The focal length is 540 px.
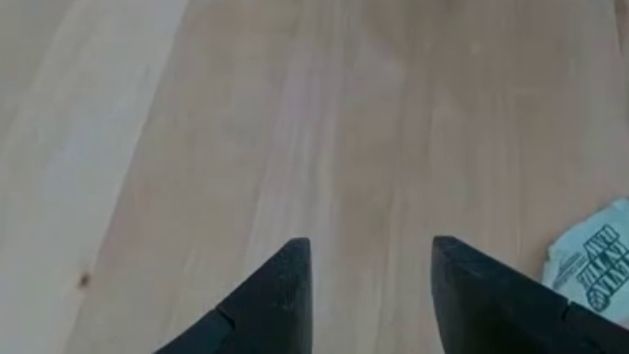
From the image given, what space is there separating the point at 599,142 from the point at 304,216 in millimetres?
119

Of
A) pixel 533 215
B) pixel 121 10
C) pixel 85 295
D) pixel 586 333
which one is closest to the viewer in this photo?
pixel 586 333

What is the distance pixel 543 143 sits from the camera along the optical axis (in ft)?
0.668

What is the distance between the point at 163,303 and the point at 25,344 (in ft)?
0.135

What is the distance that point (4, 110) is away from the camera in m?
0.194

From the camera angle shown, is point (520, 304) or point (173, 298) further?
point (173, 298)

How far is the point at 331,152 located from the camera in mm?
196

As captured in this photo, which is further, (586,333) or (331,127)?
(331,127)

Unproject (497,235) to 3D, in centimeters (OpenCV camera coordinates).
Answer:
(6.4, 2.0, 18.7)

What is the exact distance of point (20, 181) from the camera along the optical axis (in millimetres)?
183

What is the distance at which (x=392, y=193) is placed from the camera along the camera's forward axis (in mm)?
191

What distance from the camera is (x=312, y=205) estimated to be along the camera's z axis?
187mm

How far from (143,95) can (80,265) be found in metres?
0.066

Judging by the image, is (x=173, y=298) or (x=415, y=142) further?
(x=415, y=142)

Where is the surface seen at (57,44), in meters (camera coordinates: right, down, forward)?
(-0.101, -0.052, 0.208)

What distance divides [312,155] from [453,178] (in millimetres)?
52

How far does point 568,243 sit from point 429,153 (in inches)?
2.24

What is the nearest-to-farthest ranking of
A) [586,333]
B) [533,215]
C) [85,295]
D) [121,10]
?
[586,333]
[85,295]
[533,215]
[121,10]

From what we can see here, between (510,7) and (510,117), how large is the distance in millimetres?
58

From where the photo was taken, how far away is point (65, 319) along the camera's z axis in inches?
6.51

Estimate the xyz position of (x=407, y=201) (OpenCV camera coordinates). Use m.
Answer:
(0.033, 0.009, 0.190)

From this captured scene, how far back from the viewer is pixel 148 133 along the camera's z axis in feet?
0.637

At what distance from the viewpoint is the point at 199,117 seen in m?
0.199
